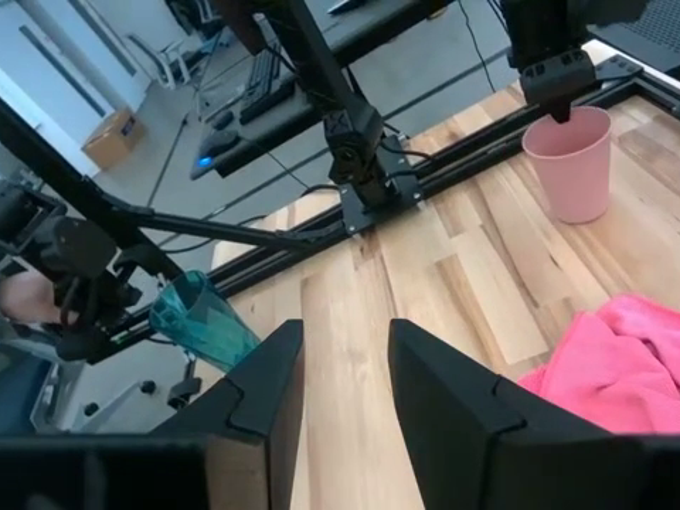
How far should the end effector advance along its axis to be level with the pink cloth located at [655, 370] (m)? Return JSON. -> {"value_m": 0.208}
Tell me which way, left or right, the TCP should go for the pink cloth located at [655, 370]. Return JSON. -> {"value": "right"}
